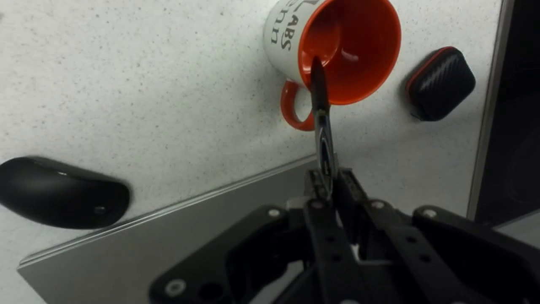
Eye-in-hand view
[INFO] depth to point (x=333, y=282): 0.078 m.
[INFO] depth to point (x=512, y=204): 0.555 m.
[INFO] distance camera to point (x=384, y=286): 0.087 m.
